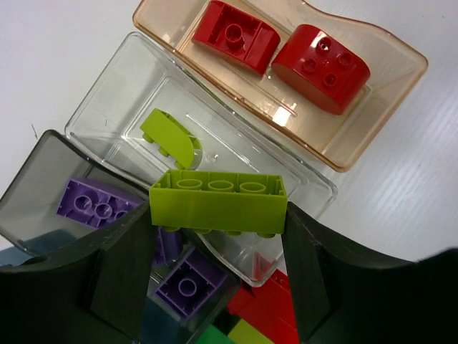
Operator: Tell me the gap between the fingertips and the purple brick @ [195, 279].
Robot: roughly 7.7 cm
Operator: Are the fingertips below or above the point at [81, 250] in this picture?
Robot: above
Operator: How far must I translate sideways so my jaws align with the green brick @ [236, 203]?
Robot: right 0.9 cm
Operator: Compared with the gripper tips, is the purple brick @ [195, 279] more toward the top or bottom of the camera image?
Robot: bottom
